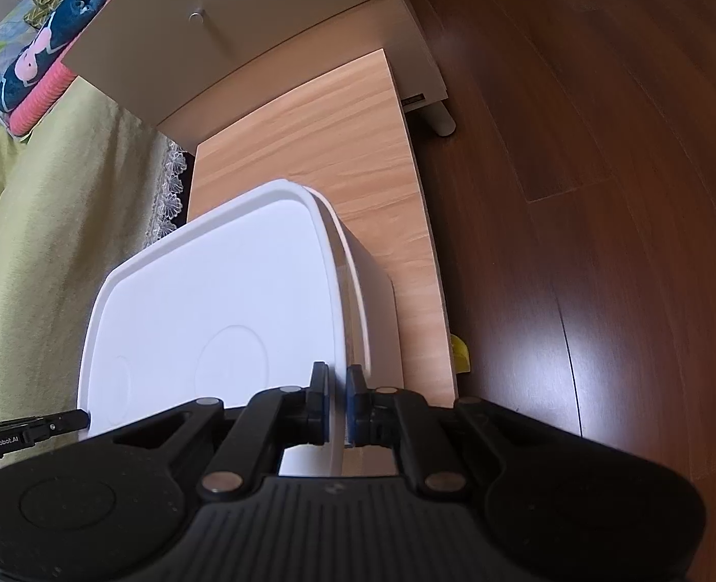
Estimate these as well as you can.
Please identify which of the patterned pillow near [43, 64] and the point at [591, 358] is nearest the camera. The point at [591, 358] is nearer the lens.
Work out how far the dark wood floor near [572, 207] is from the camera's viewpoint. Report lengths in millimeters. Somewhere near 437 mm.
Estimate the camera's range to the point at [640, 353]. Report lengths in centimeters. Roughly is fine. The point at [640, 353] sits about 35 cm away.
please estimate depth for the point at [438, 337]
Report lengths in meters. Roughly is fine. The depth is 0.28 m.
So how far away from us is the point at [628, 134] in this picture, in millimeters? 420 mm from the camera.
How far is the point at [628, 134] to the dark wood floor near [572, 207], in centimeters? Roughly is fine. That's roughly 17 cm.
